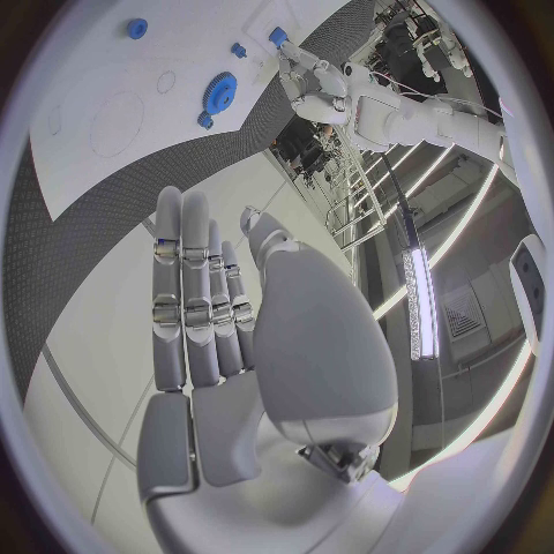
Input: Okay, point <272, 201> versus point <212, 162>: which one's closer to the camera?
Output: Of the two, point <272, 201> and point <212, 162>, the one nearest the camera is point <212, 162>.
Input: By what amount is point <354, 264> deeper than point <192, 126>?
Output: The depth of point <354, 264> exceeds that of point <192, 126> by 2086 millimeters.
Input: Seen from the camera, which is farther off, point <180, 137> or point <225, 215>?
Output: Between point <180, 137> and point <225, 215>, the object deeper in the scene is point <225, 215>.
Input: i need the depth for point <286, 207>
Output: Point <286, 207> is at a depth of 1100 millimeters.
